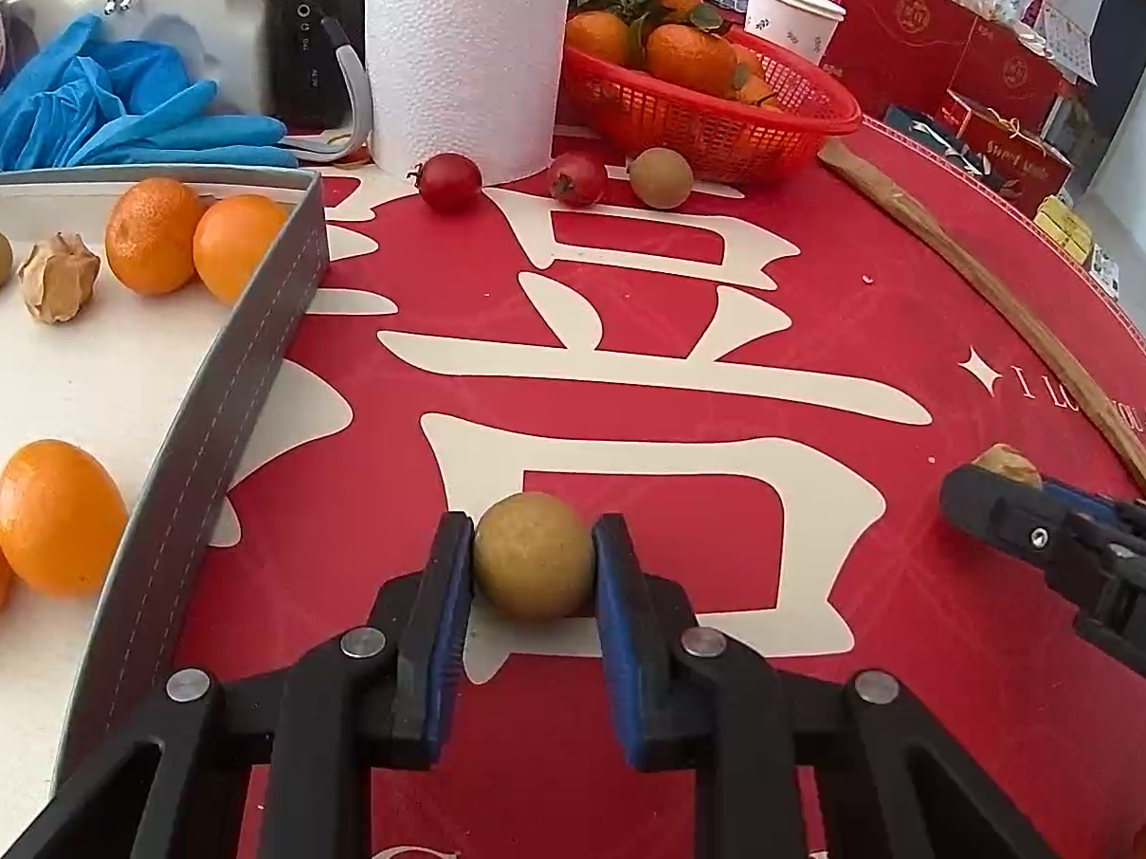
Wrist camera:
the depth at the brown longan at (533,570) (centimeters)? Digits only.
10.5
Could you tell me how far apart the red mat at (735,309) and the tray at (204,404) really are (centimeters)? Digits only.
16.5
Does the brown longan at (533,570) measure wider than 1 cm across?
Yes.
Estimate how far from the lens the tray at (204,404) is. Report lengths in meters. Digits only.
0.110
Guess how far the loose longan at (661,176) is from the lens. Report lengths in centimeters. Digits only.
21.0
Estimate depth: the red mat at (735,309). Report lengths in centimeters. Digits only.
19.2
